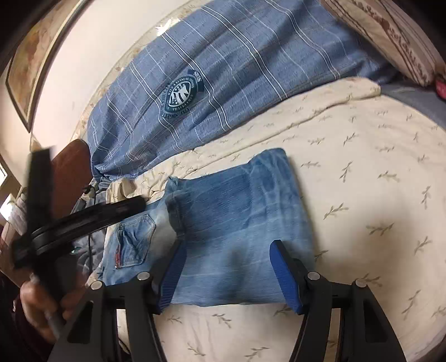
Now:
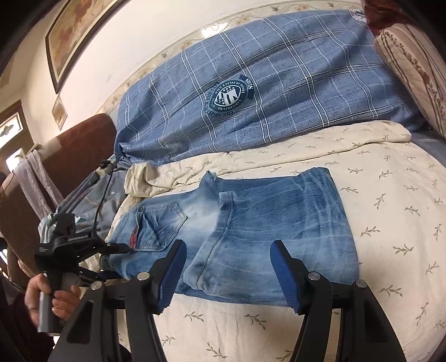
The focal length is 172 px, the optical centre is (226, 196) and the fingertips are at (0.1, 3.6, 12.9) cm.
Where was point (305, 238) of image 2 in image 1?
[252, 225]
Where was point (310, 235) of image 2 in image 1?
[257, 221]
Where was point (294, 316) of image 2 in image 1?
[255, 314]
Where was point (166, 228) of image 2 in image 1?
[142, 241]
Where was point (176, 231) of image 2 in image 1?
[149, 242]
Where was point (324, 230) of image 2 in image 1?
[271, 213]
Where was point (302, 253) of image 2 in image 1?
[249, 244]
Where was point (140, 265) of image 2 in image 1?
[125, 280]
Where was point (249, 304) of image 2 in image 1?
[214, 304]
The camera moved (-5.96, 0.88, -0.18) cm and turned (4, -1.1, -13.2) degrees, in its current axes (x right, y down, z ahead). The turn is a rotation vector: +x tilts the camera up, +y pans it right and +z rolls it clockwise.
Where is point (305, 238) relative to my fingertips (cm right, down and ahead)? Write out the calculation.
Match in image 1: (252, 225)
Lens distortion: too large to triangulate
Estimated depth ≈ 16.8 cm
Right of the camera ≈ 8.5 cm
Down from the camera ≈ 4.5 cm
From the fingertips = (right, down, depth) - fingertips = (8.5, 4.5, 16.8) - (0.1, 3.6, 12.9) = (8.4, 0.9, 3.9) cm
Is that point where the fingertips would close? no
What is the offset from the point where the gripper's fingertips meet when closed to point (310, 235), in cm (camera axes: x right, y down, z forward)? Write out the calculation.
Match in image 1: (257, 221)
Lens distortion: too large to triangulate
Estimated depth ≈ 16.6 cm
Right of the camera ≈ 9.1 cm
Down from the camera ≈ 4.2 cm
From the fingertips = (right, down, depth) - fingertips = (9.1, 4.2, 16.6) - (0.1, 3.6, 12.9) = (9.0, 0.6, 3.7) cm
Is that point where the fingertips would close? no
